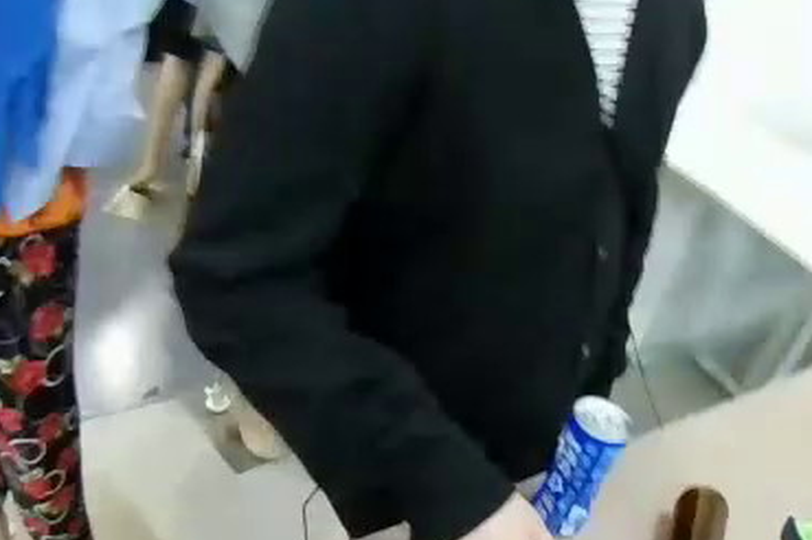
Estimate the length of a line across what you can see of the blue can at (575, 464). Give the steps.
Real size ≈ 4.8 cm
Edges: (553, 455), (605, 478)
Size in pixels = √((605 - 553)² + (478 - 455)²) = 57 px
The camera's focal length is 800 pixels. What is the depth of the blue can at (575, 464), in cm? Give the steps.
Depth = focal length · real size / size in pixels = 800 · 4.8 / 57 = 67.4 cm
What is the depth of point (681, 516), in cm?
71.2
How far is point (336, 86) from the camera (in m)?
0.512
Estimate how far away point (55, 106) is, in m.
0.736
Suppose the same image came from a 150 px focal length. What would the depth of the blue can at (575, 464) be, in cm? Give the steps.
Depth = focal length · real size / size in pixels = 150 · 4.8 / 57 = 12.6 cm
